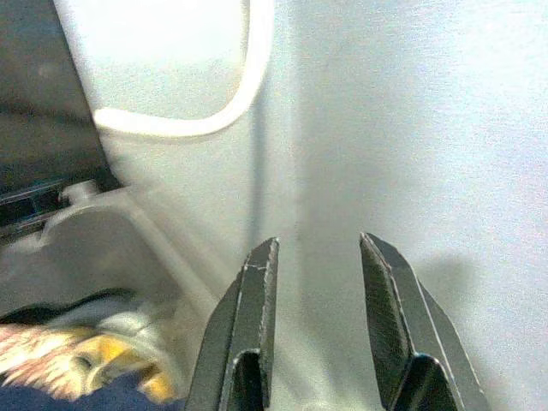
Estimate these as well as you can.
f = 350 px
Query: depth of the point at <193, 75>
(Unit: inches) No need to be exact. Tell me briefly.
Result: The distance between the lens and the point at <193, 75> is 19 in.
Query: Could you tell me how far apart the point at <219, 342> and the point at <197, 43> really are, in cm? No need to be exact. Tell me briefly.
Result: The distance of the point at <219, 342> from the point at <197, 43> is about 48 cm.
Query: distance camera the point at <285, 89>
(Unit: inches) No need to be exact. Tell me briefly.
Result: From the viewpoint of this photo, the point at <285, 89> is 23 in away.
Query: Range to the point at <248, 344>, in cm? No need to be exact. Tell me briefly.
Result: From the viewpoint of this photo, the point at <248, 344> is 7 cm away.
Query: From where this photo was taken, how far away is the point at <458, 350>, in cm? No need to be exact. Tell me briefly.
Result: The distance from the camera to the point at <458, 350> is 7 cm.
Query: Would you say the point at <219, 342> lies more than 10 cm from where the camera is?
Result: no
